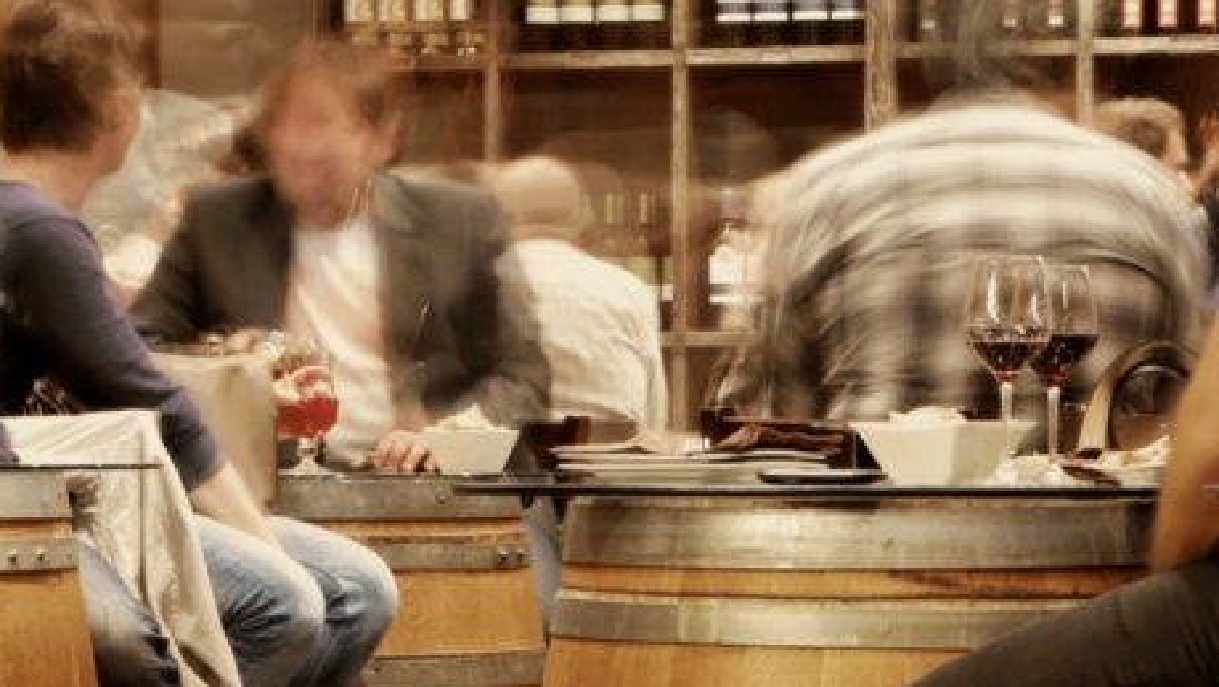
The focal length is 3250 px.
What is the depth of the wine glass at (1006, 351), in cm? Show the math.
Edge pixels: (1010, 254), (1010, 438)
True size ≈ 17.8 cm
Size in pixels = 438 − 254 = 184 px
Distance from the camera = focal length × true size / size in pixels = 3250 × 17.8 / 184 = 314.4 cm
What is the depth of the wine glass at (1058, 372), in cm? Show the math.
Edge pixels: (1082, 264), (1051, 468)
True size ≈ 20.0 cm
Size in pixels = √((1082 − 1051)² + (468 − 264)²) = 206 px
Distance from the camera = focal length × true size / size in pixels = 3250 × 20.0 / 206 = 315.5 cm
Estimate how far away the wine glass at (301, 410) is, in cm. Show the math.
Edge pixels: (298, 341), (310, 466)
True size ≈ 18.0 cm
Size in pixels = √((310 − 298)² + (466 − 341)²) = 126 px
Distance from the camera = focal length × true size / size in pixels = 3250 × 18.0 / 126 = 464.3 cm
